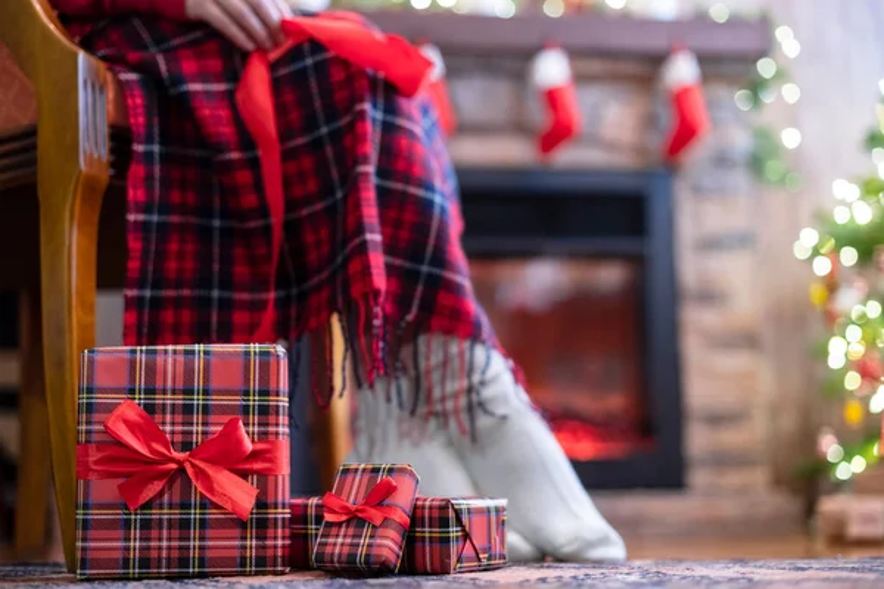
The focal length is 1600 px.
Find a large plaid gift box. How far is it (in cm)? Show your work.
Pixel: (183, 463)
Opposite edges: (162, 575), (201, 348)
Apparent size = √((201 − 162)² + (575 − 348)²) = 230 px
True size ≈ 21.7 cm
Depth = focal length × true size ÷ apparent size = 1600 × 21.7 ÷ 230 = 151.0 cm
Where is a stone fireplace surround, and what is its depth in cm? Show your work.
Pixel: (699, 226)
Opposite edges: (562, 22), (778, 530)
Apparent size = √((778 − 562)² + (530 − 22)²) = 552 px
True size ≈ 119.6 cm
Depth = focal length × true size ÷ apparent size = 1600 × 119.6 ÷ 552 = 346.7 cm
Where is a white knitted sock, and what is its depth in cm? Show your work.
Pixel: (495, 451)
Opposite edges: (407, 357), (616, 560)
Apparent size = √((616 − 407)² + (560 − 357)²) = 291 px
True size ≈ 32.5 cm
Depth = focal length × true size ÷ apparent size = 1600 × 32.5 ÷ 291 = 178.7 cm
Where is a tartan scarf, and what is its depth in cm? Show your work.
Pixel: (329, 211)
Opposite edges: (67, 22), (497, 346)
Apparent size = √((497 − 67)² + (346 − 22)²) = 538 px
True size ≈ 60.6 cm
Depth = focal length × true size ÷ apparent size = 1600 × 60.6 ÷ 538 = 180.2 cm
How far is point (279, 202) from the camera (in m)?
1.800
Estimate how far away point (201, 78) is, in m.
1.812
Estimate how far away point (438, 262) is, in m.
1.785
